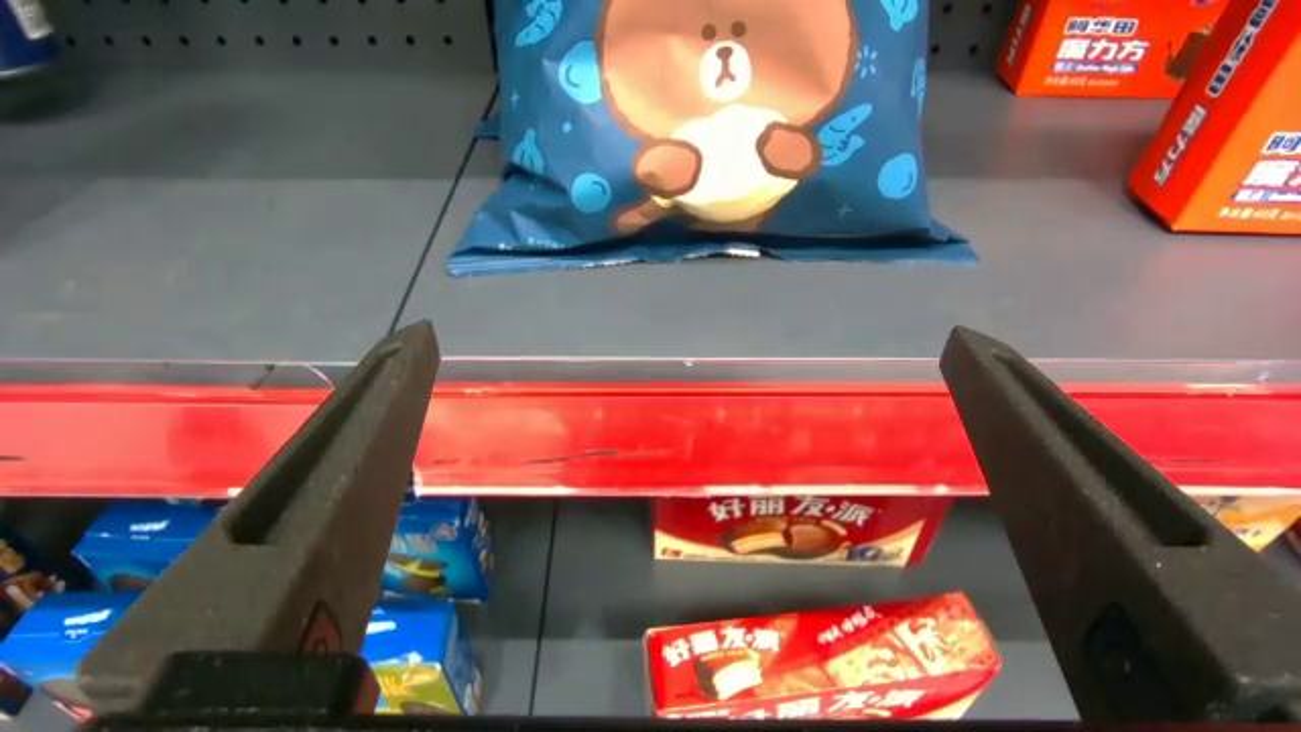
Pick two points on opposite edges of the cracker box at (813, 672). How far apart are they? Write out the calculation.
Physical size ≈ 23.8 cm
Edge pixels: (650, 691), (995, 651)
Size in the image = √((995 − 650)² + (691 − 651)²) = 347 px
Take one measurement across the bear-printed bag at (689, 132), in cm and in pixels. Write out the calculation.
Physical size ≈ 16.0 cm
Edge pixels: (501, 137), (920, 126)
Size in the image = √((920 − 501)² + (137 − 126)²) = 419 px
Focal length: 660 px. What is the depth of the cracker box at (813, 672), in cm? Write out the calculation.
Depth = focal length × physical size ÷ size in the image = 660 × 23.8 ÷ 347 = 45.3 cm
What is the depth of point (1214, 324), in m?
0.238
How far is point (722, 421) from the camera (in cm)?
22.3
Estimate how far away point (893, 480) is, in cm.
23.0
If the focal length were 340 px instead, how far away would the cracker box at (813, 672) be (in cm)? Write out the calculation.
Depth = focal length × physical size ÷ size in the image = 340 × 23.8 ÷ 347 = 23.3 cm
